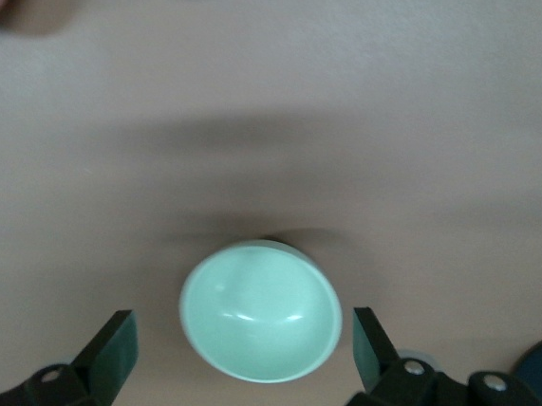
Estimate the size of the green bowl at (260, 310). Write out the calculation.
Real size ~ 13.1 cm
Opposite edges: (215, 253), (305, 374)
Size in the image = sqrt((305 - 215)**2 + (374 - 253)**2) = 151 px
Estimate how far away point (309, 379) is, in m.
0.382
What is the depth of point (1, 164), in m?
0.354
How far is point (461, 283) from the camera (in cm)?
33.1
